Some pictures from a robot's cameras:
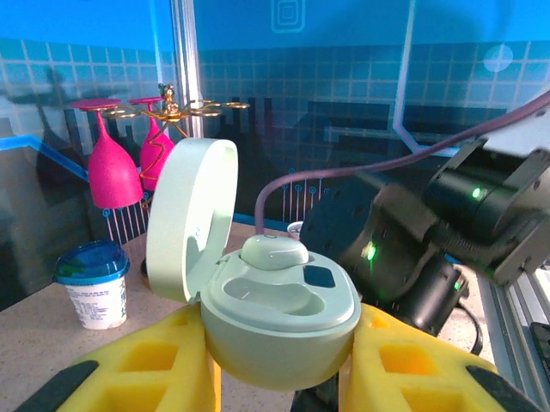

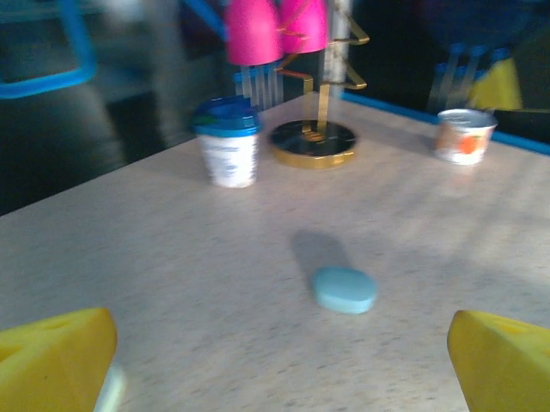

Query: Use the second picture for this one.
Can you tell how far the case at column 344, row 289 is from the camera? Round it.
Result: Somewhere near 31 cm.
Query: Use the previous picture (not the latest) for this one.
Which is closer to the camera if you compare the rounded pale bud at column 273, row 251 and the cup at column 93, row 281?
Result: The rounded pale bud is closest.
